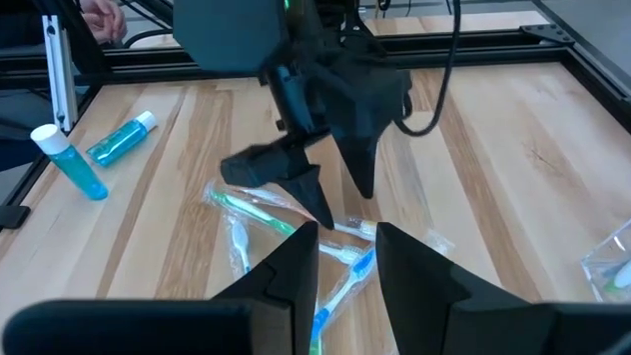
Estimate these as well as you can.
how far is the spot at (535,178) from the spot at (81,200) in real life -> Around 50.8 centimetres.
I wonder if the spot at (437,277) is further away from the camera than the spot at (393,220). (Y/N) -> N
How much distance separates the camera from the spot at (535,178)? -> Its depth is about 35.4 centimetres.
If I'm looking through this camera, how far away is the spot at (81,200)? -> Looks like 36.1 centimetres.
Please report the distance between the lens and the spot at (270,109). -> Depth: 45.2 centimetres.
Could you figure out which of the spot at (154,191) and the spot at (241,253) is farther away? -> The spot at (154,191) is deeper.
